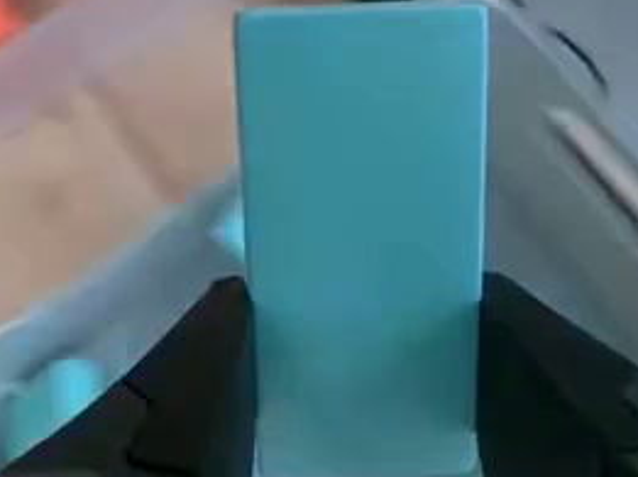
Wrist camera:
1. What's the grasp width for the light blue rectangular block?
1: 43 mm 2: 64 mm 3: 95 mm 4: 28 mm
4: 28 mm
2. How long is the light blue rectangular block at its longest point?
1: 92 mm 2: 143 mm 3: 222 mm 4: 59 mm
4: 59 mm
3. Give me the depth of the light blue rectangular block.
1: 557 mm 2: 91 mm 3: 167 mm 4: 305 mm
2: 91 mm
